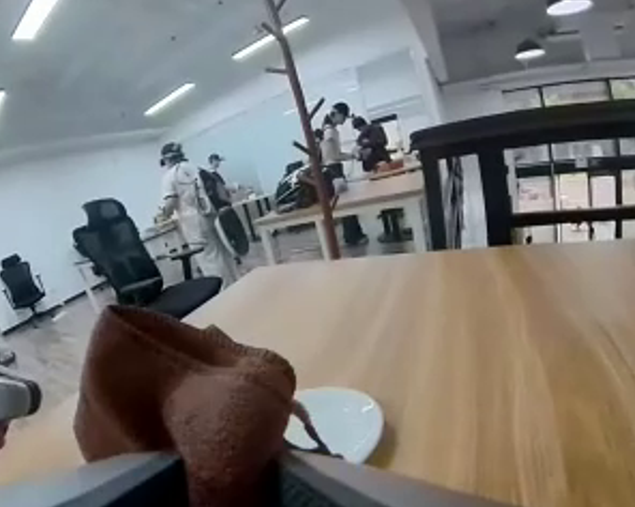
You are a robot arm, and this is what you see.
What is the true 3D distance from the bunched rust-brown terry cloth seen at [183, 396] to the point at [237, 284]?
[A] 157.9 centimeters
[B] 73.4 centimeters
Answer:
[B] 73.4 centimeters
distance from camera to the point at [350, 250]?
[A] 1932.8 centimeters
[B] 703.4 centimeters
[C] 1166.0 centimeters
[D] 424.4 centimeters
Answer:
[D] 424.4 centimeters
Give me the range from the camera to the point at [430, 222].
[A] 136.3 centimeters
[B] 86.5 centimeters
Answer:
[B] 86.5 centimeters
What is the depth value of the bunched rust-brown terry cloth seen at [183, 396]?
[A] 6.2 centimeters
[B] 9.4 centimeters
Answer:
[B] 9.4 centimeters
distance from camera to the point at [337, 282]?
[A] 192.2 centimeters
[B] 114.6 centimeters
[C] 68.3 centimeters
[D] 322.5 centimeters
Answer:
[C] 68.3 centimeters
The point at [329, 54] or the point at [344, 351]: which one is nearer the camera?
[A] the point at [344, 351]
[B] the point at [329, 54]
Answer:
[A] the point at [344, 351]
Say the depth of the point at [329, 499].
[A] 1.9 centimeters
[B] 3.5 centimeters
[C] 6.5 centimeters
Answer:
[C] 6.5 centimeters
